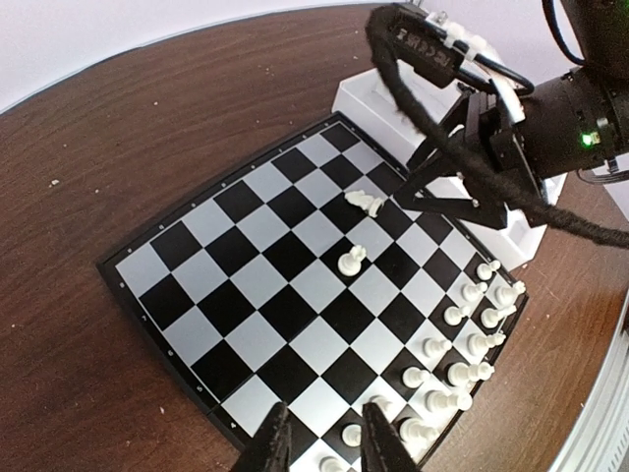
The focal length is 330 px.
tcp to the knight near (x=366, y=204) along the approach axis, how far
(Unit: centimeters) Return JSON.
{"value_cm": 21.5}
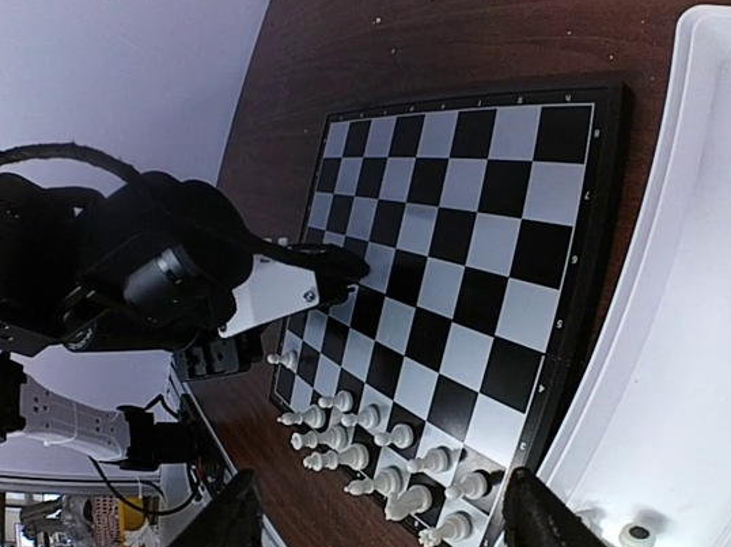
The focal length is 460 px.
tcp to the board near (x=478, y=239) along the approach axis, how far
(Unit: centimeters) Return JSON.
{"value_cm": 17.4}
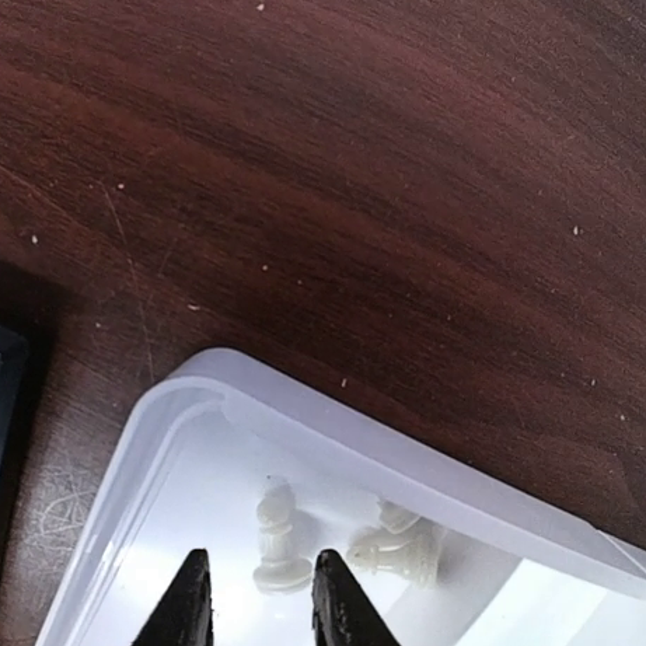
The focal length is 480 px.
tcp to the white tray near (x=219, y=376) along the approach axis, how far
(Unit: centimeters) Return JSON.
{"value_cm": 0.7}
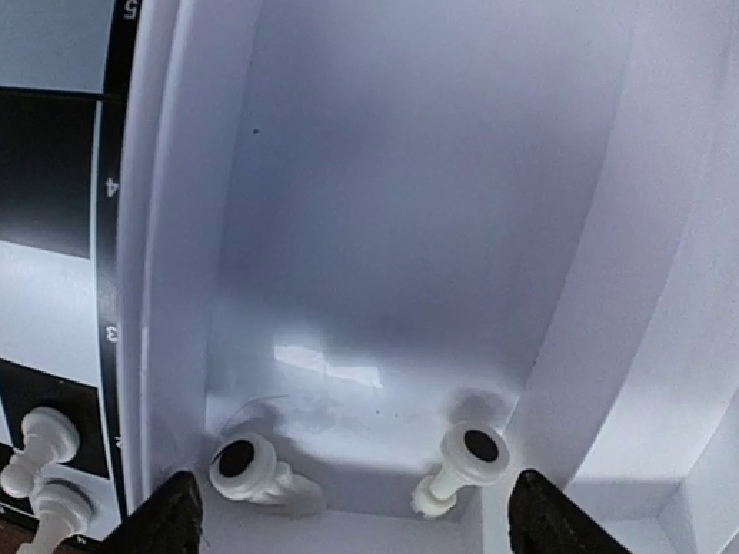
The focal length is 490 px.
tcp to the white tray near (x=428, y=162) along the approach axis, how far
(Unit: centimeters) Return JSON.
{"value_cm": 2.9}
